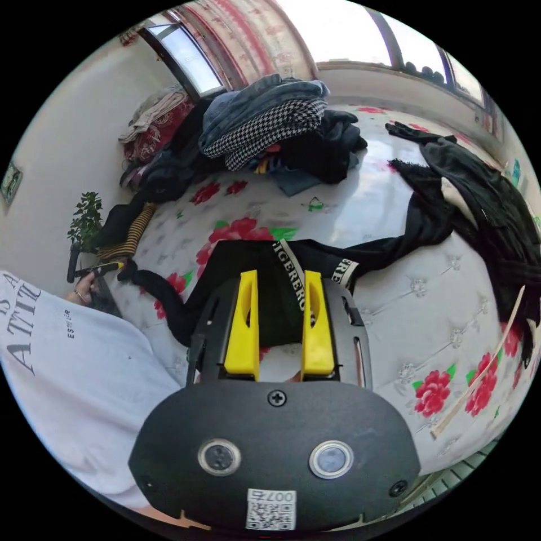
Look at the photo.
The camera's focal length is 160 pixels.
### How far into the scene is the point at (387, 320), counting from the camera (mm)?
215

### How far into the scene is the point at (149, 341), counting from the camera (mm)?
354

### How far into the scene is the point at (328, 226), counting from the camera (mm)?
325

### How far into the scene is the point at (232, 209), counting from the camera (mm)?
464

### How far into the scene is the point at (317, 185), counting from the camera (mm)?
393

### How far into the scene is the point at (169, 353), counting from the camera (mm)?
315

